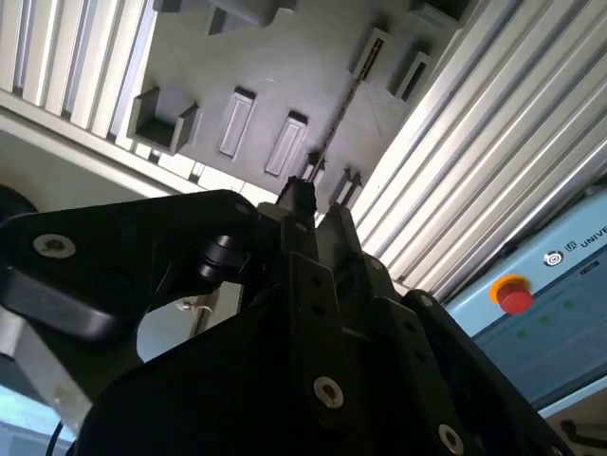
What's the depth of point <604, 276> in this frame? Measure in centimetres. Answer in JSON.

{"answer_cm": 35.7}

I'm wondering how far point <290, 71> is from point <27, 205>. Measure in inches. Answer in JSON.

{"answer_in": 11.5}

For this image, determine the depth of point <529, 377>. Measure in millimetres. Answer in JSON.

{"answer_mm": 433}

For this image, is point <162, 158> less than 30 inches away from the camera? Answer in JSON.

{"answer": true}

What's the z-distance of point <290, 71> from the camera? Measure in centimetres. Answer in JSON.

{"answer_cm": 29.4}

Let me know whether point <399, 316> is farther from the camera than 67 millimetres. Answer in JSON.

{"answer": true}

